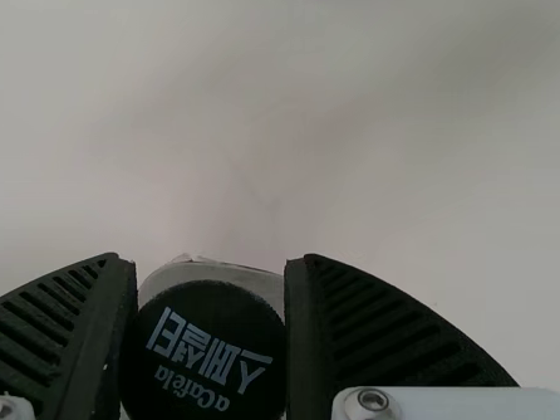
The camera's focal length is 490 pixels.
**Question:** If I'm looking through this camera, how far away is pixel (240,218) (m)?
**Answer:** 0.306

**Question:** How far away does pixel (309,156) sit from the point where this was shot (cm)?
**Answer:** 32.6

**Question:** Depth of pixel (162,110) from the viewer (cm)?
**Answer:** 32.3

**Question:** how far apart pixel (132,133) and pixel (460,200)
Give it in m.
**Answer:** 0.219

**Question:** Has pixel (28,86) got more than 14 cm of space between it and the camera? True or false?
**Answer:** True

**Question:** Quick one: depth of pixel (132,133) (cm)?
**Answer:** 31.5

